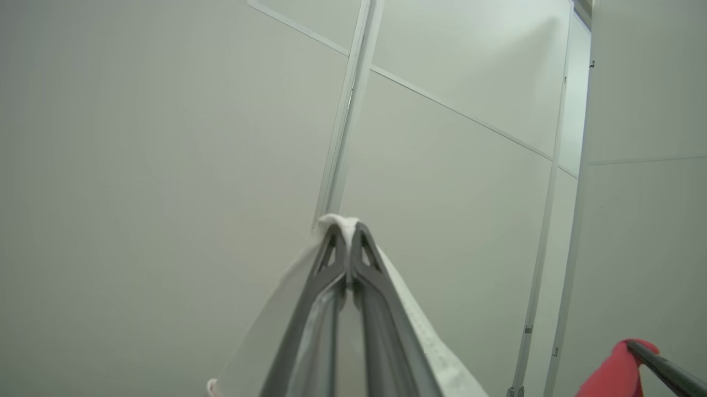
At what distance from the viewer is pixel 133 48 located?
1.552 ft

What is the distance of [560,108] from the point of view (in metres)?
1.021

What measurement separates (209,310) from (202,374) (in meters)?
0.145

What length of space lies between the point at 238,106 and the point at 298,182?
20.2 cm

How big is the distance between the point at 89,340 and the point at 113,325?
4.9 cm

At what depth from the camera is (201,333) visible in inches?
22.81

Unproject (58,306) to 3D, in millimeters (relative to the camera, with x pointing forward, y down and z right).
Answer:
(476, 211, -539)

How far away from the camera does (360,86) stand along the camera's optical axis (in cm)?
65.1

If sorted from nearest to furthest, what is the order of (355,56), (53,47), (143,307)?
(53,47), (143,307), (355,56)

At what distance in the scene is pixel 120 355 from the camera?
1.713ft

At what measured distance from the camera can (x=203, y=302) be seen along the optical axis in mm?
575

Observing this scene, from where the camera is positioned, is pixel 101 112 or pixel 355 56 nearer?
pixel 101 112

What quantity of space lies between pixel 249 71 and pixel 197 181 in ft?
0.813

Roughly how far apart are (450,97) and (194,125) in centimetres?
65.3

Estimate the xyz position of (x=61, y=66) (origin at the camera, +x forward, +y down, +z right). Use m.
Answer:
(0.432, -0.212, -0.487)

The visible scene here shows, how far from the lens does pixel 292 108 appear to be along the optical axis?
603mm

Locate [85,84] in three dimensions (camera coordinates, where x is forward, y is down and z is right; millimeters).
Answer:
(450, -187, -456)

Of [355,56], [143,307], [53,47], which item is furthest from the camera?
[355,56]

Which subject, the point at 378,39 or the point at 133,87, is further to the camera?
the point at 378,39

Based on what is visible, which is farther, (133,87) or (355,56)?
(355,56)

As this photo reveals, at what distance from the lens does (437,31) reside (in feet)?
2.440

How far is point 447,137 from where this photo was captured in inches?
30.95

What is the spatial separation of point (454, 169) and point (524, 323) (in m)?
0.672
